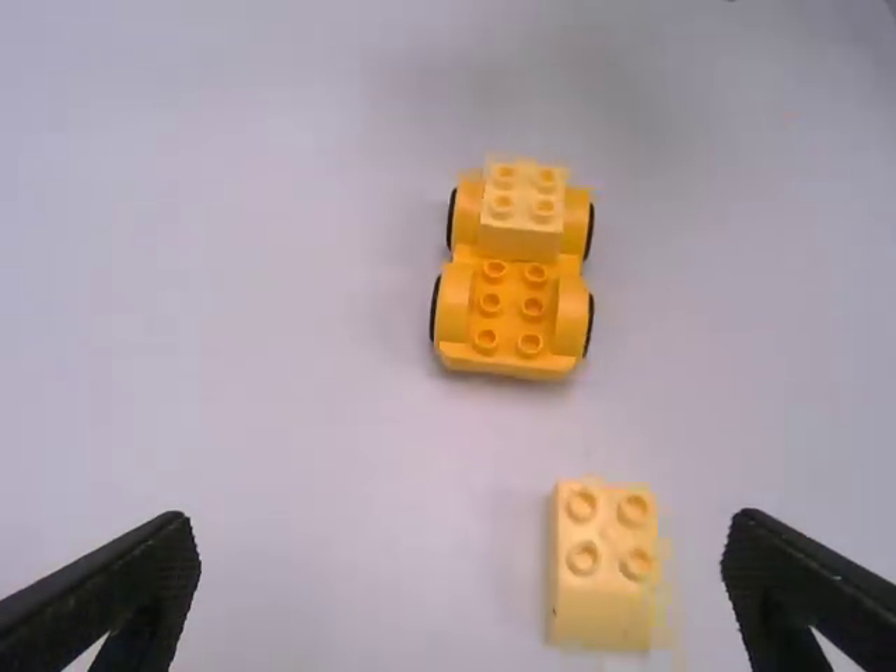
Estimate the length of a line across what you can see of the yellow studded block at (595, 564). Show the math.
Physical span ≈ 3.3 cm
Opposite edges: (549, 564), (660, 564)
Apparent span = 660 - 549 = 111 px
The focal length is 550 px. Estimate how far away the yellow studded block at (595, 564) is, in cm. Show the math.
Distance = focal length * physical span / apparent span = 550 * 3.3 / 111 = 16.4 cm
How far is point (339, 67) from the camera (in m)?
0.314
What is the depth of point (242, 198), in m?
0.264
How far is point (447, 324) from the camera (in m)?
0.200
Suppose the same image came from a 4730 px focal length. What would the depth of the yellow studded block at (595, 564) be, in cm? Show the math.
Distance = focal length * physical span / apparent span = 4730 * 3.3 / 111 = 140.6 cm
